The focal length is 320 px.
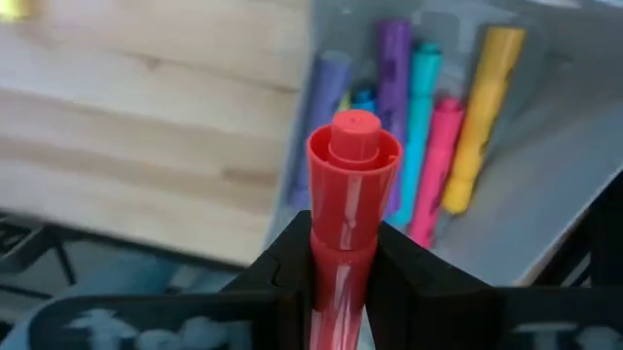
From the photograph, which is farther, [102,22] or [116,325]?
[102,22]

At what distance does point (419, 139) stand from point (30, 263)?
1.208ft

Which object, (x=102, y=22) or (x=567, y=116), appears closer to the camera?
(x=567, y=116)

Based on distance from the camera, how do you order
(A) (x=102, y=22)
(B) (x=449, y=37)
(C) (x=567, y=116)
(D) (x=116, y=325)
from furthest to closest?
1. (A) (x=102, y=22)
2. (B) (x=449, y=37)
3. (C) (x=567, y=116)
4. (D) (x=116, y=325)

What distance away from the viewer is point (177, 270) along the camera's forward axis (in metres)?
0.332

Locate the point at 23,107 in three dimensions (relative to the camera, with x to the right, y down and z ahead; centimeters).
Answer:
(-23.1, -5.3, 25.5)

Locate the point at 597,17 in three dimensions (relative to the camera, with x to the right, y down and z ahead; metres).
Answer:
(0.152, -0.083, 0.167)

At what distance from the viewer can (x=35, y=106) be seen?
9.96 inches

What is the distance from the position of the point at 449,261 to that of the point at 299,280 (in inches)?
7.98

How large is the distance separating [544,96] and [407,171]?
85 millimetres

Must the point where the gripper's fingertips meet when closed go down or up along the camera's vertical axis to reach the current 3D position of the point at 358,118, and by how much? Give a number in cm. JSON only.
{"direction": "up", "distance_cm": 2.9}

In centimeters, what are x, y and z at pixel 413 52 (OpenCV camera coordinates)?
(5.8, -6.8, 17.8)

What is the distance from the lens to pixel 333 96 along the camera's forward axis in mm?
163

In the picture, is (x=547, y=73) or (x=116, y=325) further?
(x=547, y=73)

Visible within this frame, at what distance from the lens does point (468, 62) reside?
7.31 inches

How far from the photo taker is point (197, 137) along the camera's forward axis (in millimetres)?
245

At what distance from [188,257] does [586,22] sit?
35.0cm

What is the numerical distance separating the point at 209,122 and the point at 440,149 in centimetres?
16.2

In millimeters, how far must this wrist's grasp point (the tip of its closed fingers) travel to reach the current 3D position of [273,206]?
164

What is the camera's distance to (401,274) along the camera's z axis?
0.218 ft

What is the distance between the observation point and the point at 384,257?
0.076 meters

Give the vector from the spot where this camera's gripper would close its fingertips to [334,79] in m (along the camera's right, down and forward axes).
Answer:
(0.002, -0.065, 0.048)

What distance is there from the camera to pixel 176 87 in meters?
0.226

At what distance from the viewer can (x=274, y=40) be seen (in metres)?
0.199

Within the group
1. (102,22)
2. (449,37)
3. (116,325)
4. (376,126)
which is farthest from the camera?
(102,22)

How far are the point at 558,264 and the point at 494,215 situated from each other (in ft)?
0.326

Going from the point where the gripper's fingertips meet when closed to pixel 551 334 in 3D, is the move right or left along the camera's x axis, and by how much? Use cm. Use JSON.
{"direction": "right", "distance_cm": 1.8}
